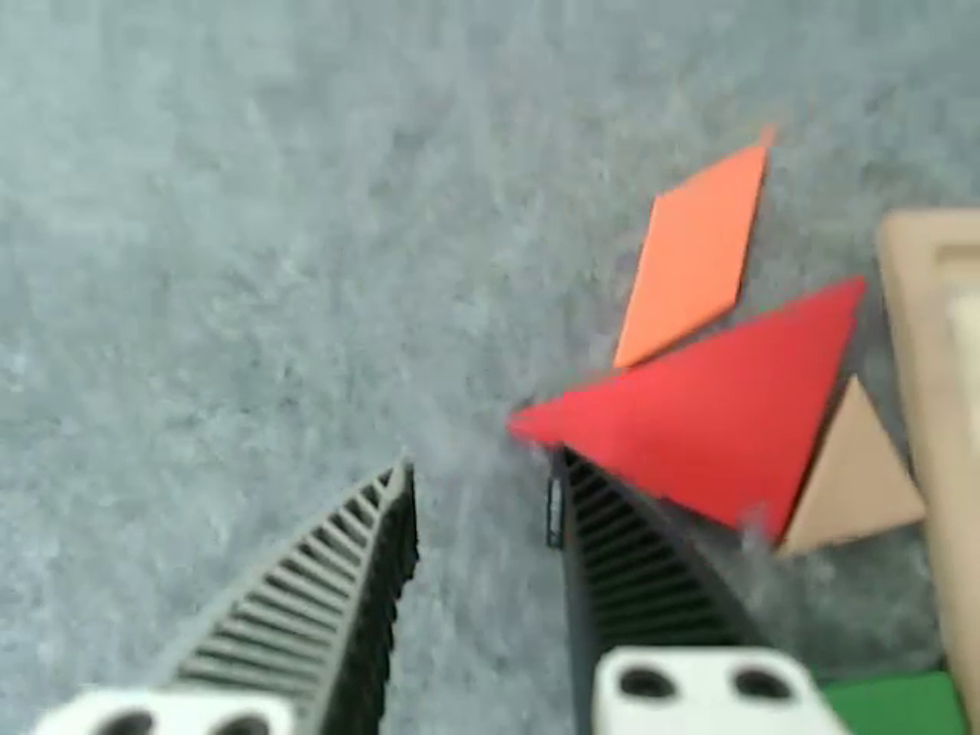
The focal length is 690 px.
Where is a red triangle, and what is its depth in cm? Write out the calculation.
Pixel: (706, 427)
Opposite edges: (683, 350), (749, 511)
Apparent span = sqrt((749 - 683)**2 + (511 - 350)**2) = 174 px
Real span ~ 4.0 cm
Depth = focal length * real span / apparent span = 690 * 4.0 / 174 = 15.9 cm
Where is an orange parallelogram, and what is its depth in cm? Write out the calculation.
Pixel: (692, 259)
Opposite edges: (647, 235), (745, 260)
Apparent span = sqrt((745 - 647)**2 + (260 - 235)**2) = 101 px
Real span ~ 2.5 cm
Depth = focal length * real span / apparent span = 690 * 2.5 / 101 = 17.1 cm
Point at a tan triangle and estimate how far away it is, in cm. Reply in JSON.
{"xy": [859, 493], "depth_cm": 15.1}
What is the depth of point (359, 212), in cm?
19.4
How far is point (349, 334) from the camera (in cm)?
18.5
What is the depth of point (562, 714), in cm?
15.1
